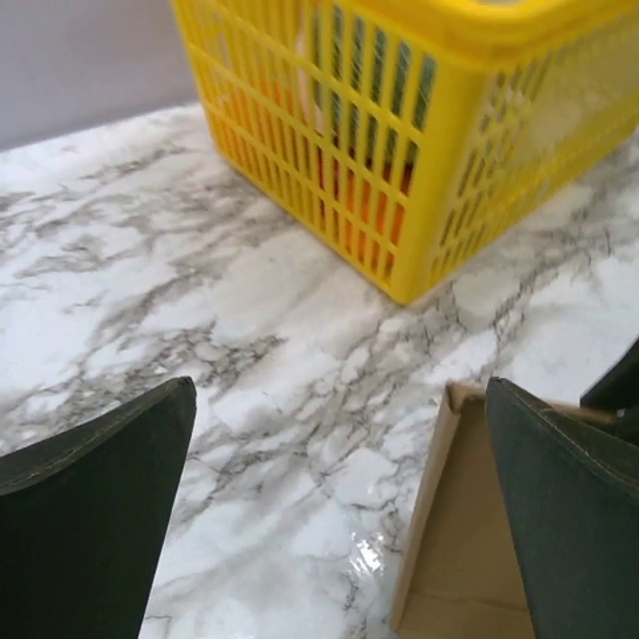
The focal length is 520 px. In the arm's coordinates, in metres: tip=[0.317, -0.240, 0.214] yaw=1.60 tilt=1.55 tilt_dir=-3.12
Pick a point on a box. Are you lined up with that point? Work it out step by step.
Box: at (458, 591)
Where the gripper would land if lowered vertically: (317, 568)
Offset right in the image ≈ 0.081 m
Offset up in the image ≈ -0.012 m
Image right, in the arm's axes = (cos(yaw), sin(yaw)) = (cos(1.60), sin(1.60)) = (-0.029, 1.000)
Image up, in the arm's axes = (-sin(yaw), cos(yaw)) = (-1.000, -0.029)
Move = offset right · image right + offset up · image up = 0.081 · (-0.029, 1.000) + (-0.012) · (-1.000, -0.029) = (0.010, 0.081) m
Target = tip + move = (0.317, -0.240) + (0.010, 0.081) = (0.327, -0.159) m
Length of the move = √(0.010² + 0.081²) = 0.082 m
Lined up (within 0.02 m)? 0.082 ≥ 0.02, so no
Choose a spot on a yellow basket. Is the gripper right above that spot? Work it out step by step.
Yellow basket: at (408, 125)
Where the gripper would land if lowered vertically: (317, 568)
Offset right in the image ≈ 0.034 m
Offset up in the image ≈ 0.179 m
Image right, in the arm's axes = (cos(yaw), sin(yaw)) = (cos(1.60), sin(1.60)) = (-0.029, 1.000)
Image up, in the arm's axes = (-sin(yaw), cos(yaw)) = (-1.000, -0.029)
Move = offset right · image right + offset up · image up = 0.034 · (-0.029, 1.000) + 0.179 · (-1.000, -0.029) = (-0.180, 0.029) m
Target = tip + move = (0.317, -0.240) + (-0.180, 0.029) = (0.137, -0.211) m
Length of the move = √((-0.180)² + 0.029²) = 0.182 m
Lined up (within 0.02 m)? 0.182 ≥ 0.02, so no
